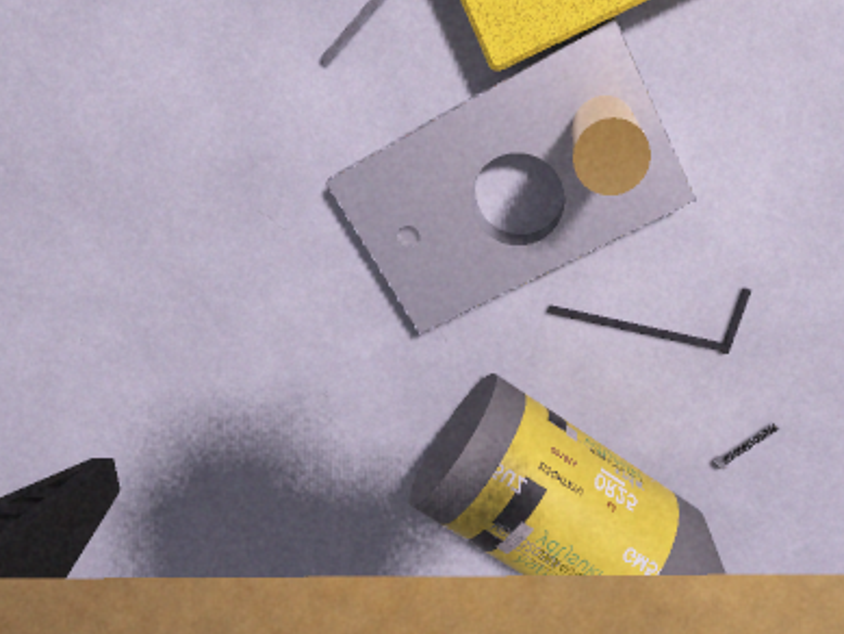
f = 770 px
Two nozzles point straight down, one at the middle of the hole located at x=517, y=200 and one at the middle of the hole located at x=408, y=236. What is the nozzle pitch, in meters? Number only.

0.046

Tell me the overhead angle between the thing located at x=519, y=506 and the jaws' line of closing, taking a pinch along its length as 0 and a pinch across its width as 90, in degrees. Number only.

35

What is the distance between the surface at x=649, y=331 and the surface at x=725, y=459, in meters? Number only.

0.074

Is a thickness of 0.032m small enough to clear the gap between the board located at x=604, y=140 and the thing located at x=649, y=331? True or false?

false

